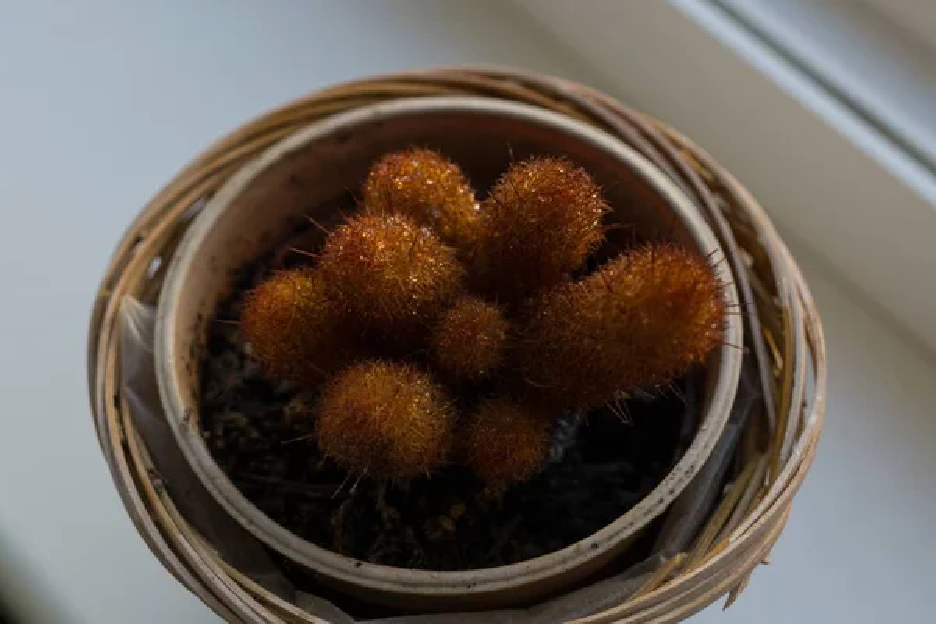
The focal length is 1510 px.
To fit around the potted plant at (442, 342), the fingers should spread 9.0 cm.
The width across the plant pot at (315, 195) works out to 9.8 cm.
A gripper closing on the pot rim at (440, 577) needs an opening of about 9.3 cm.
